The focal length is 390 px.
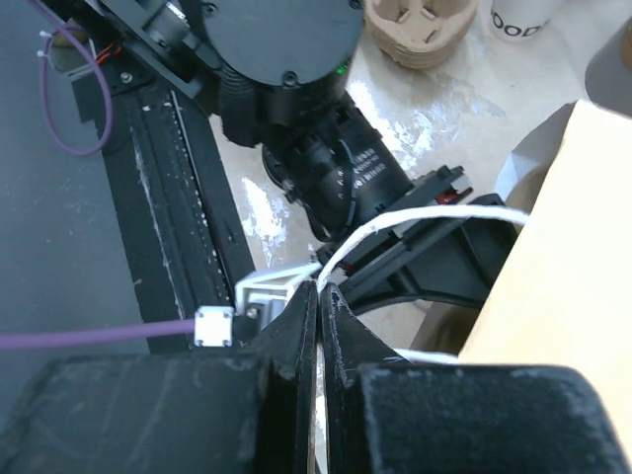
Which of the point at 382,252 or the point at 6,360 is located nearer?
the point at 382,252

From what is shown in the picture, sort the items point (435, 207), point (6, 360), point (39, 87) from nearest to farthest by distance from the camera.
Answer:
1. point (435, 207)
2. point (6, 360)
3. point (39, 87)

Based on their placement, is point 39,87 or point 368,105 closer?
point 368,105

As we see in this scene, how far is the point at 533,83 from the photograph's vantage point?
449 mm

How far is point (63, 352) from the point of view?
0.47 meters

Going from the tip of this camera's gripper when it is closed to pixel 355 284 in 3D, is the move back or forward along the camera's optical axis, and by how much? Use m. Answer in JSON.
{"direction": "forward", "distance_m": 0.042}

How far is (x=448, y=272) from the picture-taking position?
20.6 cm

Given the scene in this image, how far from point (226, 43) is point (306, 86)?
0.099ft

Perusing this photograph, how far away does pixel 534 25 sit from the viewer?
16.68 inches

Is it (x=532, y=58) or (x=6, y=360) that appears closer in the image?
(x=532, y=58)

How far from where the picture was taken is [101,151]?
0.51 m

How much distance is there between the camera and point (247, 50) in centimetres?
13.0

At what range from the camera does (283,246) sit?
465 mm

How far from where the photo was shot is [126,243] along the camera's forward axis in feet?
1.59

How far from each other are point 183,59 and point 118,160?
36.6 centimetres

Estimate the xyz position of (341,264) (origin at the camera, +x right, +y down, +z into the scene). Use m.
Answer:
(0.008, 0.010, 0.189)

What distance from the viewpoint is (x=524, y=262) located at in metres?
0.18

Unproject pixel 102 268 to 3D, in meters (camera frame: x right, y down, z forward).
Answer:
(-0.279, 0.032, 0.486)

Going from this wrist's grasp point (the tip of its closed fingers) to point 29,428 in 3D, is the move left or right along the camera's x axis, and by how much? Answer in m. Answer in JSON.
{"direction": "left", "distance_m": 0.022}

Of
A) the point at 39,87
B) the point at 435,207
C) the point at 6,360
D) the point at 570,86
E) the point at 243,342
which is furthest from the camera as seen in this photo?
the point at 39,87

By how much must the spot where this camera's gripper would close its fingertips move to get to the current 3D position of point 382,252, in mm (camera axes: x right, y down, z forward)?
(31, -13, 47)

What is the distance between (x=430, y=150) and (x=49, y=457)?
18.43 inches

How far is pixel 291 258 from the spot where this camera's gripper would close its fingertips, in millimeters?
315

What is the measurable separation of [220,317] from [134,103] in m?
0.43

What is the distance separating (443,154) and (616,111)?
0.19m

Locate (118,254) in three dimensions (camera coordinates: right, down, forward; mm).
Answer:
(-258, 14, 485)

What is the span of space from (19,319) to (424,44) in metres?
0.59
